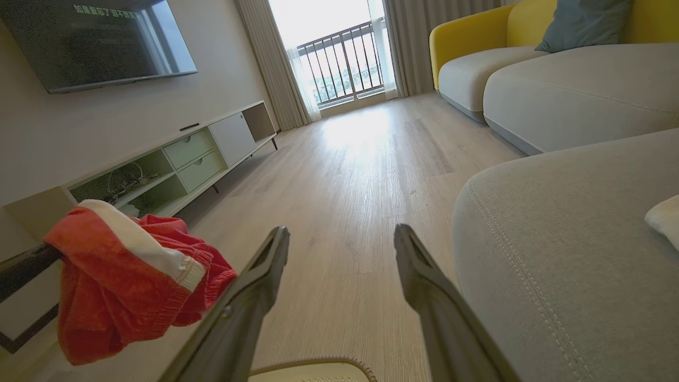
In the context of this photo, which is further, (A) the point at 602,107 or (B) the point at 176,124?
(B) the point at 176,124

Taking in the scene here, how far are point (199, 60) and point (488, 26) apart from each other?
2471 mm

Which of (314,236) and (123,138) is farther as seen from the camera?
(123,138)

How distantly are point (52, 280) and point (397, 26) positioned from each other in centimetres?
349.1

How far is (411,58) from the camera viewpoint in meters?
3.069

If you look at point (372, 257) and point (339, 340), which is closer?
point (339, 340)

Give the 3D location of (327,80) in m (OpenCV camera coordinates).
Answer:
(-0.152, -1.457, 3.462)

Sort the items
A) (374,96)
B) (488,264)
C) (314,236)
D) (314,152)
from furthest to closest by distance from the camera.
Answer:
(374,96)
(314,152)
(314,236)
(488,264)

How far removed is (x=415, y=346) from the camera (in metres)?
0.567

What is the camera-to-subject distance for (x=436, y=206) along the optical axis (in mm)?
1009

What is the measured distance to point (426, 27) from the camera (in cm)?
291.5

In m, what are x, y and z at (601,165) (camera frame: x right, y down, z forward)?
(0.359, -0.035, 0.349)

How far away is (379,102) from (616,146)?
3176 mm

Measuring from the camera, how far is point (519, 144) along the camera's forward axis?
3.646 ft

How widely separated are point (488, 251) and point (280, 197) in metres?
1.291

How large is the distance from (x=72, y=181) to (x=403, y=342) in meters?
1.263

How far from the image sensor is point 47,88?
113.5cm

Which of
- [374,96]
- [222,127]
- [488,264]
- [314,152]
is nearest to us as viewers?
[488,264]

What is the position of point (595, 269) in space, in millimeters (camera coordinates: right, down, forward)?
(232, 71, 230)

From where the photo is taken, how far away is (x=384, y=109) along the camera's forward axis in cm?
292.6

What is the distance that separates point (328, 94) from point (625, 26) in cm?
292.3

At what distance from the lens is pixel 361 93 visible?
347.7cm

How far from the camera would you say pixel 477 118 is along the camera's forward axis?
1.600 meters
